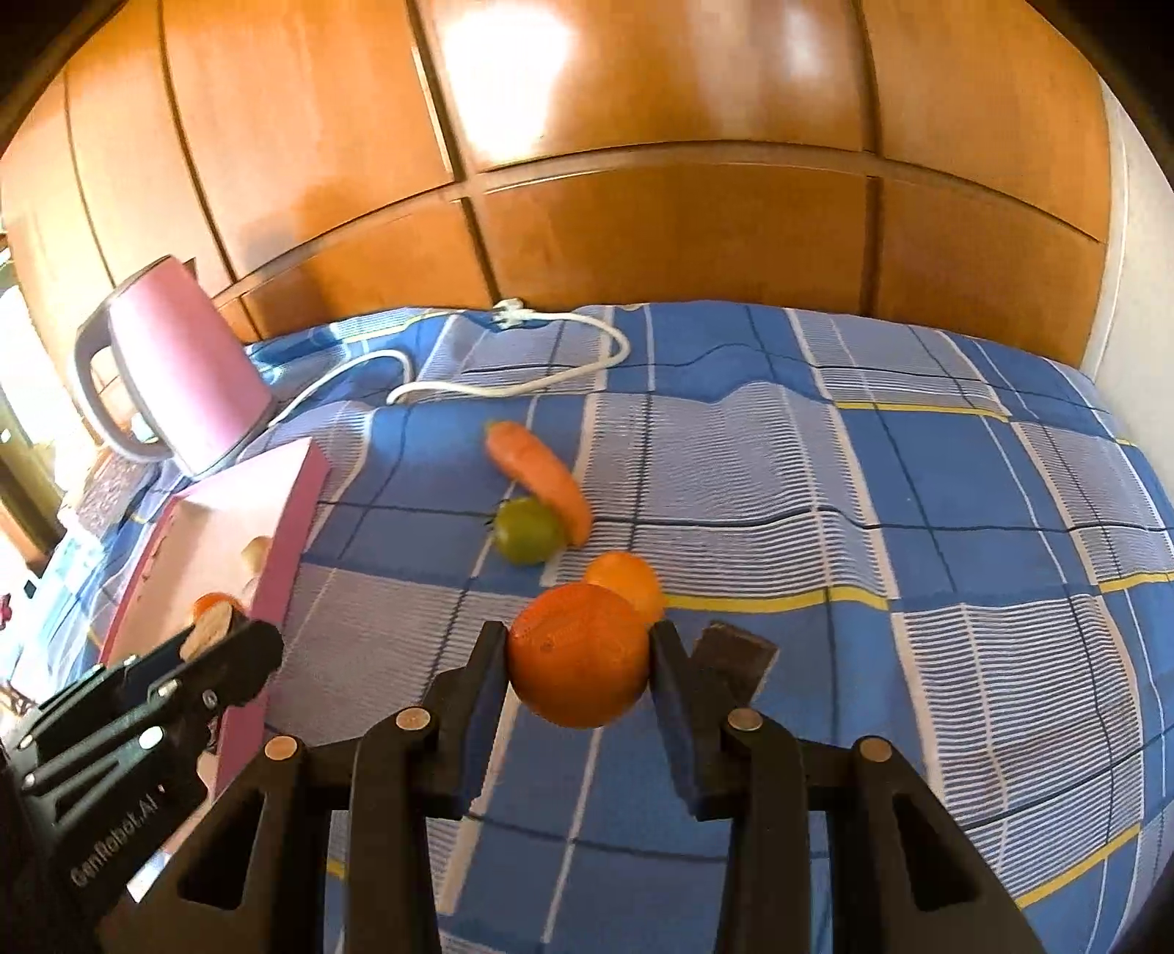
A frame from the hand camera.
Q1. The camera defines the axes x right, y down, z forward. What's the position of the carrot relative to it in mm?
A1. (-17, -19, 241)

